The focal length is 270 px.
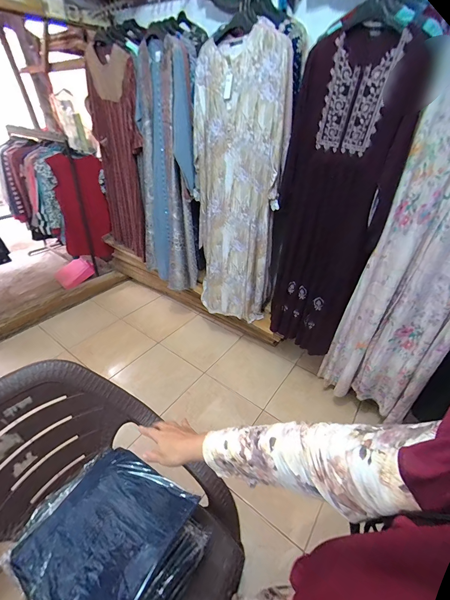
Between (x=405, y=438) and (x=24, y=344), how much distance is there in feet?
7.065

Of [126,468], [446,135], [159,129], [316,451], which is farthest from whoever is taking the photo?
[159,129]

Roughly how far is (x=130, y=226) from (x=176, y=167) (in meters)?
0.706

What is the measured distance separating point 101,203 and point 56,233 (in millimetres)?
451

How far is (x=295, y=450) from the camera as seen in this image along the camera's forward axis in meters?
0.367

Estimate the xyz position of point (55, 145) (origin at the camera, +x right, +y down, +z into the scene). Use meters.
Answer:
(-1.190, -1.085, 1.924)

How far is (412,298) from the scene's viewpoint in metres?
1.055

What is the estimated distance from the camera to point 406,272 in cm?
106.2

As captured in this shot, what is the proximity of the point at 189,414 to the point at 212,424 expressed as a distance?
0.139m

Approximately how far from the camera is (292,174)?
109.2 cm

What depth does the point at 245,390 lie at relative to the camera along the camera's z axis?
1545 mm

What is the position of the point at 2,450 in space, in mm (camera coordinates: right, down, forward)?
(-571, 387, 704)

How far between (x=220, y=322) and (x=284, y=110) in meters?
1.331

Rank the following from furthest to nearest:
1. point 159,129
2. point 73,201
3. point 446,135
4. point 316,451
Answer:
point 73,201 → point 159,129 → point 446,135 → point 316,451

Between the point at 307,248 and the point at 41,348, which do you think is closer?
the point at 307,248

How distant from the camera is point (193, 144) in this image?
51.07 inches

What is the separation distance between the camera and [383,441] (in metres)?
0.289

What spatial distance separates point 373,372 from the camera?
126.8cm

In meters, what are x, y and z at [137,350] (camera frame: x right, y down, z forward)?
(-0.572, 0.332, 1.788)

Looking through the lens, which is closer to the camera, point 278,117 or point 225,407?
point 278,117

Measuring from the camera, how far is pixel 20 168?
2105mm

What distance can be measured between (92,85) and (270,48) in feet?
3.807
